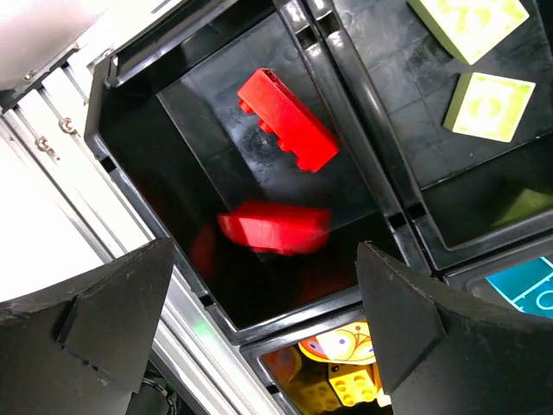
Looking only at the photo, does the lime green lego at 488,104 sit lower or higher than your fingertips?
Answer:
Higher.
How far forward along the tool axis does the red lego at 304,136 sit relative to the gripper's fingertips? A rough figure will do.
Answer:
Roughly 3 in.
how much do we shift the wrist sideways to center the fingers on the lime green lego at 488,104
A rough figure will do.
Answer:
5 in to the right.
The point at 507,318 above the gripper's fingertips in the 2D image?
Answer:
No.
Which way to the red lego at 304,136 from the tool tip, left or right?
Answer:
Right.
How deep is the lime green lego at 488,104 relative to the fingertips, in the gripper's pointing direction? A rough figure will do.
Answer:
Roughly 3 in.
